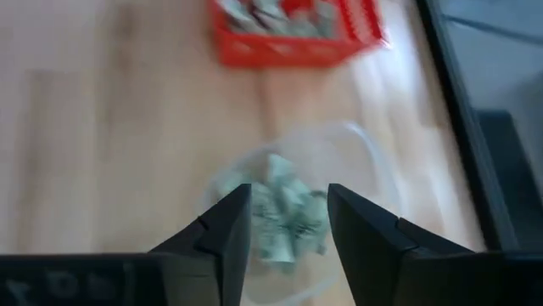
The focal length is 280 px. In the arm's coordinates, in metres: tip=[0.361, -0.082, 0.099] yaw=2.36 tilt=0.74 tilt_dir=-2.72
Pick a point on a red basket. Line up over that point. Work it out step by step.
Red basket: pixel (248, 50)
Going straight down, the gripper lands at: (237, 219)
Error right in the image ≈ -0.004 m
Error up in the image ≈ 0.122 m
Image right, in the arm's axes = (cos(yaw), sin(yaw)) = (cos(2.36), sin(2.36)) = (-0.710, 0.704)
Image up, in the arm's axes = (-sin(yaw), cos(yaw)) = (-0.704, -0.710)
Move = error right * image right + error up * image up = -0.004 * (-0.710, 0.704) + 0.122 * (-0.704, -0.710) = (-0.083, -0.089) m
New position = tip + move = (0.361, -0.082) + (-0.083, -0.089) = (0.278, -0.171) m
Length of the move = sqrt((-0.083)^2 + (-0.089)^2) = 0.122 m
Lined up before the move (within 0.02 m)? 0.122 >= 0.02, so no
